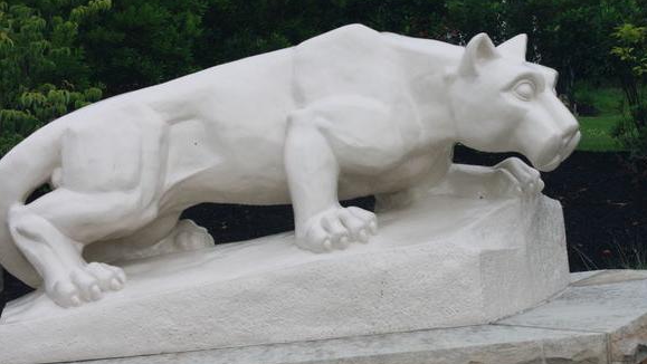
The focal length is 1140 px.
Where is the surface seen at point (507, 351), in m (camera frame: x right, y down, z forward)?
(0.71, 0.65, 4.35)

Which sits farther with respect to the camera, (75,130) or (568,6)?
(568,6)

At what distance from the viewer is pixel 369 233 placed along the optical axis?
4.79 m

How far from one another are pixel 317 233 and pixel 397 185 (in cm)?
62

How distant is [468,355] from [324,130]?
1.16 m

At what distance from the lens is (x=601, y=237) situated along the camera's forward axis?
30.8ft

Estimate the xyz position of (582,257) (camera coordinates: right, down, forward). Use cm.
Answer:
(202, 59, 887)

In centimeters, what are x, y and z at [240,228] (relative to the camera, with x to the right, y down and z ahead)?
(-71, 40, 975)

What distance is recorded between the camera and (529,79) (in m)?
4.86

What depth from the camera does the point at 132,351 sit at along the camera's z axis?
4.70 metres

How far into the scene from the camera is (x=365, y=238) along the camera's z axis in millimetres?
4761

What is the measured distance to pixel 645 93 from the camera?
38.7ft

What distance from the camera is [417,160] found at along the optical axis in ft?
16.6

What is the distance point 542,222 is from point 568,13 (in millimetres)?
6102

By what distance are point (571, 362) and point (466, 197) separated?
119 cm

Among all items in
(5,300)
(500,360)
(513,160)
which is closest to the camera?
(500,360)

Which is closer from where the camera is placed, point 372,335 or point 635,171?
point 372,335

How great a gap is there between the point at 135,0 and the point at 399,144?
17.3 feet

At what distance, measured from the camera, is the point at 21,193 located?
504 cm

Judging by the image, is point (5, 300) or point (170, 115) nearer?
point (170, 115)

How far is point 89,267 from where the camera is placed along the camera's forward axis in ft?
16.0

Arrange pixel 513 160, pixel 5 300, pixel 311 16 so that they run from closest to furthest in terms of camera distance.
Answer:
pixel 513 160 → pixel 5 300 → pixel 311 16

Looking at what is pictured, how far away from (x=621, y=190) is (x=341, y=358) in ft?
21.8
